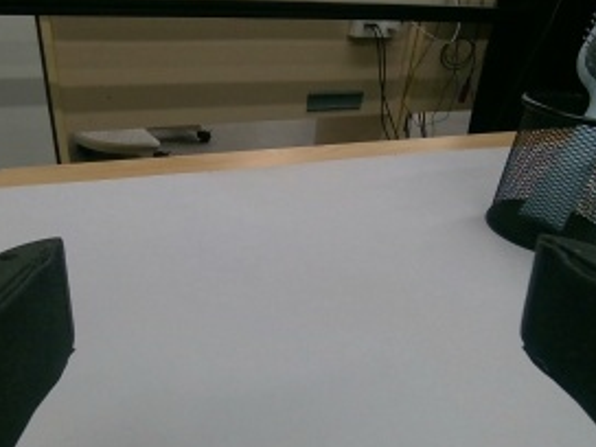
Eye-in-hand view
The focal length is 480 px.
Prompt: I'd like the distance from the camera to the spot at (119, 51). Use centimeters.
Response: The estimated depth of the spot at (119, 51) from the camera is 127.0 centimeters.

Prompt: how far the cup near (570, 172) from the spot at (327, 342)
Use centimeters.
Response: Measured in 3D, the distance from the cup near (570, 172) to the spot at (327, 342) is 20.9 centimeters.

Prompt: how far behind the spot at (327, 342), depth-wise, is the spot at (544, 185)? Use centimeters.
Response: The camera's distance to the spot at (544, 185) is greater than its distance to the spot at (327, 342) by 9.7 centimeters.

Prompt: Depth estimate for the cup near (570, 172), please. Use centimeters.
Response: The picture puts the cup near (570, 172) at a depth of 33.6 centimeters.

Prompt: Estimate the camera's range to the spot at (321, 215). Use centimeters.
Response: From where the picture was taken, the spot at (321, 215) is about 37.6 centimeters away.

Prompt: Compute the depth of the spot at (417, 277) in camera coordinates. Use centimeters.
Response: In camera coordinates, the spot at (417, 277) has a depth of 31.6 centimeters.

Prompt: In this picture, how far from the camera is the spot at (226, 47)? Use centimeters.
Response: The distance from the camera to the spot at (226, 47) is 139.2 centimeters.

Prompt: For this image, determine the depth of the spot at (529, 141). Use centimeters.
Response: The spot at (529, 141) lies at roughly 35.1 centimeters from the camera.

